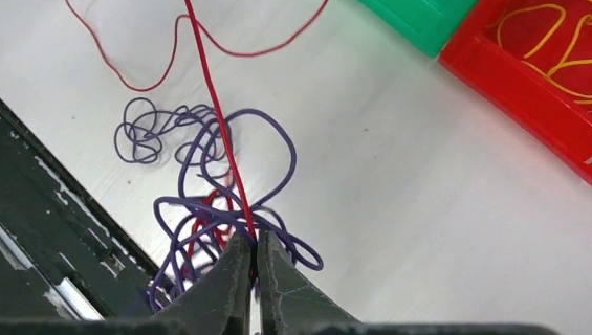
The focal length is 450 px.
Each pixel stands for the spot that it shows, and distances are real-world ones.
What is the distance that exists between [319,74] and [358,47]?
0.112 feet

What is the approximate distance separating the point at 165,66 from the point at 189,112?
0.047 m

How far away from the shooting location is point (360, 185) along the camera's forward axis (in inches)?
12.34

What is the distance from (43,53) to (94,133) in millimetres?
91

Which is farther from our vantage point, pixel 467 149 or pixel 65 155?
pixel 65 155

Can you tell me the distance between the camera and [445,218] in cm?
30.2

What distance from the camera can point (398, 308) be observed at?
0.966ft

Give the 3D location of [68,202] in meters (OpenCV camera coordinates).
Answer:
(-0.178, 0.027, 0.340)

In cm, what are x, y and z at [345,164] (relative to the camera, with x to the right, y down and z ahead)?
(3.3, -0.2, 31.8)

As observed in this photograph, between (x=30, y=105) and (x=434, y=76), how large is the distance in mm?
319

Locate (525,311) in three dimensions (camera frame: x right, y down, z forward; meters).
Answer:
(0.140, 0.089, 0.285)

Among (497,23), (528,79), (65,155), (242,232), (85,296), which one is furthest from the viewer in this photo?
(65,155)

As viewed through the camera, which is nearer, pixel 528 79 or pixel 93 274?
pixel 528 79

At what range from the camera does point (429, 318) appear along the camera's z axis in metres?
0.291

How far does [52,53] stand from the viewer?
1.211 ft

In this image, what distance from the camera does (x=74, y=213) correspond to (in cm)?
33.8

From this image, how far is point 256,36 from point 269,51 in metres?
0.017

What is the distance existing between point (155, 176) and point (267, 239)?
8.93 inches

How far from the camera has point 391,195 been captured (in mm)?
309

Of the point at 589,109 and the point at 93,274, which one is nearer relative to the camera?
the point at 589,109

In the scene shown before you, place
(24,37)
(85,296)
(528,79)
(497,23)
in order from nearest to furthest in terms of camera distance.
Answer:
(528,79), (497,23), (85,296), (24,37)

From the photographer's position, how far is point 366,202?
12.22 inches

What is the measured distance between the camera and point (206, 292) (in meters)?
0.090
